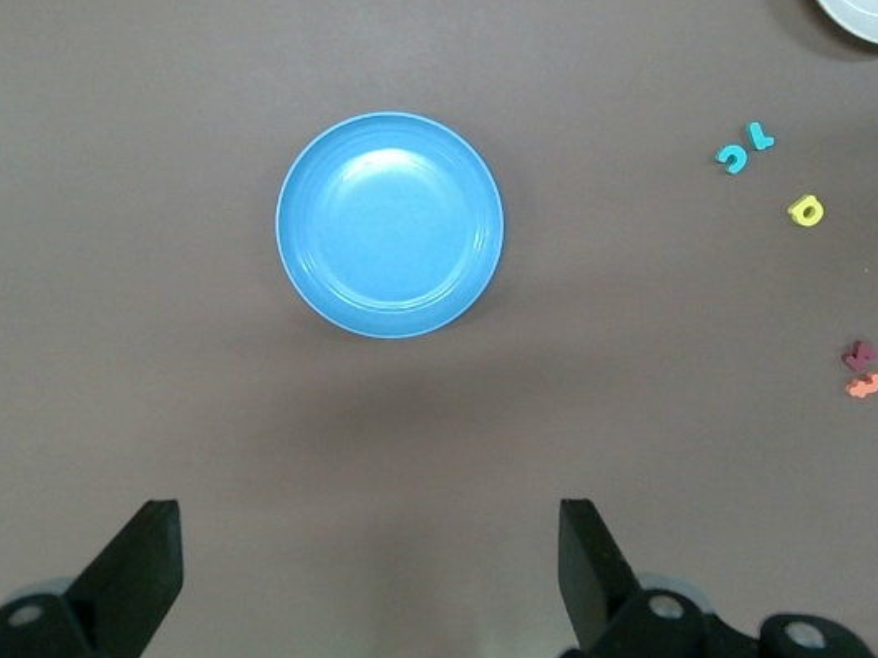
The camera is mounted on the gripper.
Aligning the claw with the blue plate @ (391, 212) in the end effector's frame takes 0.9 cm left and 7.7 cm up.
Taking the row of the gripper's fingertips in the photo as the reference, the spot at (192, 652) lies below it.
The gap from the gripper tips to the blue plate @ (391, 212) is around 42.4 cm.
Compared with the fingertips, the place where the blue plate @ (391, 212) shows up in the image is higher.
